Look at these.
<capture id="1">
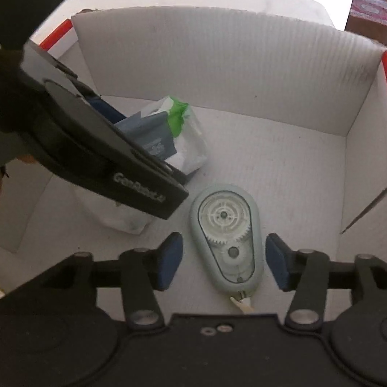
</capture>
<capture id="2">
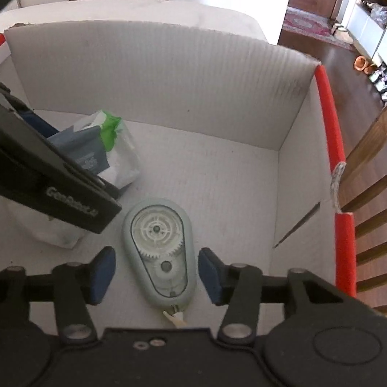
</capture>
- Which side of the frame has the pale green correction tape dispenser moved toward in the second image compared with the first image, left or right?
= left
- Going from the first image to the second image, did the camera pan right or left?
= right
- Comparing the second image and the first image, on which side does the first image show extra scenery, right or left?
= left
